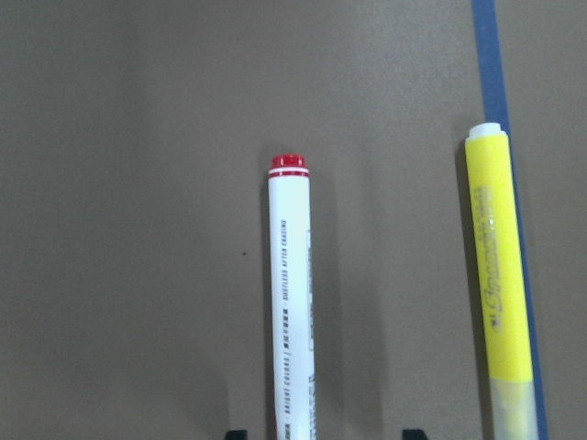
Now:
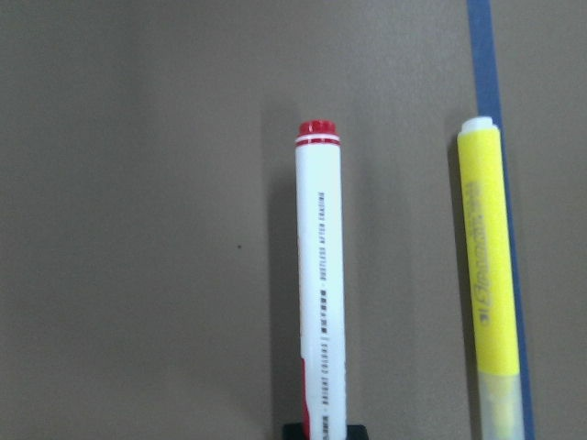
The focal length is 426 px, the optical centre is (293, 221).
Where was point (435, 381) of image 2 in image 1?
[445, 388]
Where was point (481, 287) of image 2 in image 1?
[491, 292]
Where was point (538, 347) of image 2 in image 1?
[551, 353]
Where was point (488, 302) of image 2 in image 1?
[499, 308]
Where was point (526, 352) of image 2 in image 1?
[538, 358]
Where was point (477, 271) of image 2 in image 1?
[487, 276]
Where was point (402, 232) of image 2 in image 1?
[410, 237]
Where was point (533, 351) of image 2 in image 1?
[545, 357]
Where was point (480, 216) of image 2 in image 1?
[489, 221]
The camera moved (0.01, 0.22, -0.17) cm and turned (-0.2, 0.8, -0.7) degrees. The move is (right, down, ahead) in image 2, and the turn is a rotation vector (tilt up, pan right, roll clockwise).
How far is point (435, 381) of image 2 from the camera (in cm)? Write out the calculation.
Match in image 1: (445, 388)
Lens distortion: small
Without the rotation = (445, 388) rotated by (0.2, -0.8, 0.7) degrees = (436, 387)
Shift in y = 387 − 381 = 6 px, too small to triangulate
Depth by eye ≈ 18.6 cm
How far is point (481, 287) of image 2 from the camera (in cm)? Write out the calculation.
Match in image 1: (491, 292)
Lens distortion: small
Without the rotation = (491, 292) rotated by (0.2, -0.8, 0.7) degrees = (483, 292)
Shift in y = 292 − 287 = 5 px, too small to triangulate
Depth by eye ≈ 18.0 cm
